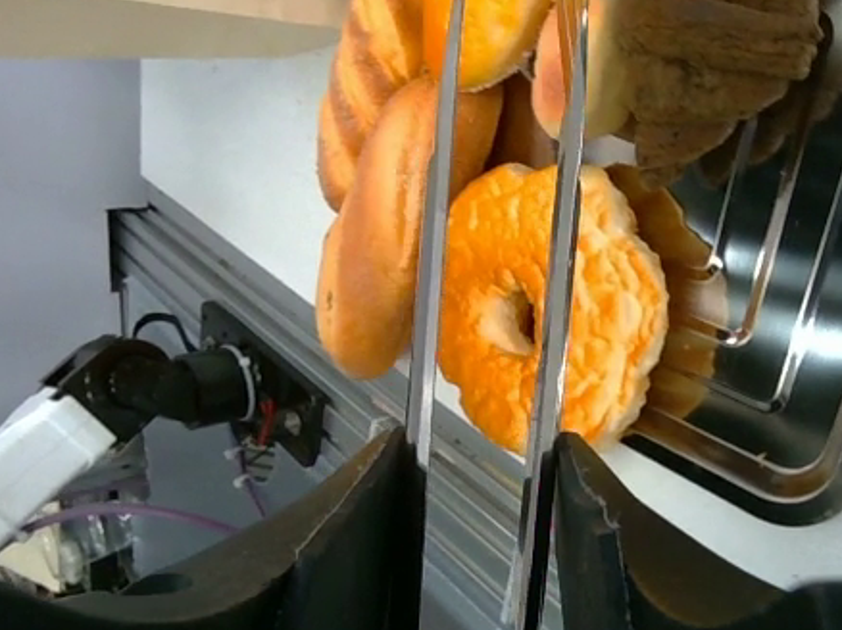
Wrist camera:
**Would a sideways shift to the camera's left take the gripper away from or toward the pastry @ (x=368, y=269)?**
toward

**In a NumPy image array indexed as img[row, col] with row 0 at the top, is the row index of the loaf @ (x=377, y=58) smaller than that of the pastry @ (x=368, y=269)?**
yes

**Would a rightward sideways sweep of the gripper, in the camera's view, be the direction that could clip the pastry @ (x=368, y=269)?**
no

